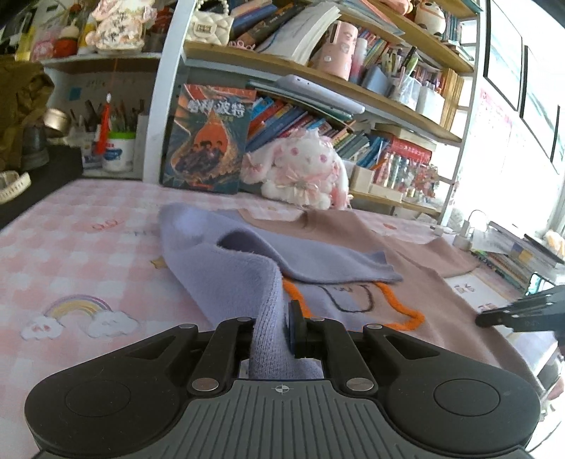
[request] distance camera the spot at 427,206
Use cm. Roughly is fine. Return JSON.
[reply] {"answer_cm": 86}
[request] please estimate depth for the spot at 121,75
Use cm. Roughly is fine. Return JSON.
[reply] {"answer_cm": 60}
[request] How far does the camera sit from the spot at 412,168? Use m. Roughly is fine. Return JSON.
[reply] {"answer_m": 0.79}
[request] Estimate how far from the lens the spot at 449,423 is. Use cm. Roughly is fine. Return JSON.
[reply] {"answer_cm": 4}
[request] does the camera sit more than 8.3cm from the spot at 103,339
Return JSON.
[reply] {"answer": true}
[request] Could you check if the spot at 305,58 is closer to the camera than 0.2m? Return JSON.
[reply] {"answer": false}
